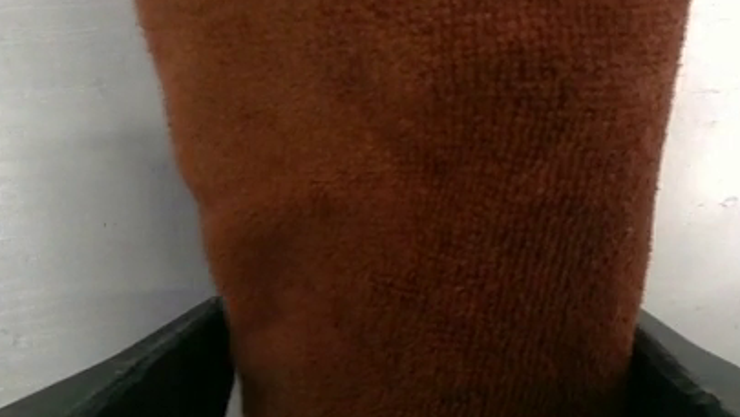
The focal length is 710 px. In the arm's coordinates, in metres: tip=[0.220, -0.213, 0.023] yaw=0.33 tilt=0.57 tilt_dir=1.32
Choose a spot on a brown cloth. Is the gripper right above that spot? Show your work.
Brown cloth: at (415, 0)
Where the gripper would land: (414, 302)
Gap right in the image ≈ -0.013 m
Gap up in the image ≈ 0.067 m
Image right, in the arm's axes = (cos(yaw), sin(yaw)) = (cos(0.33), sin(0.33)) = (0.946, 0.324)
Image up, in the arm's axes = (-sin(yaw), cos(yaw)) = (-0.324, 0.946)
Move = gap right · image right + gap up · image up = -0.013 · (0.946, 0.324) + 0.067 · (-0.324, 0.946) = (-0.034, 0.059) m
Goal = tip + move = (0.220, -0.213) + (-0.034, 0.059) = (0.186, -0.154) m
Distance to move = √((-0.034)² + 0.059²) = 0.068 m
Lined up (within 0.02 m)? 0.068 ≥ 0.02, so no
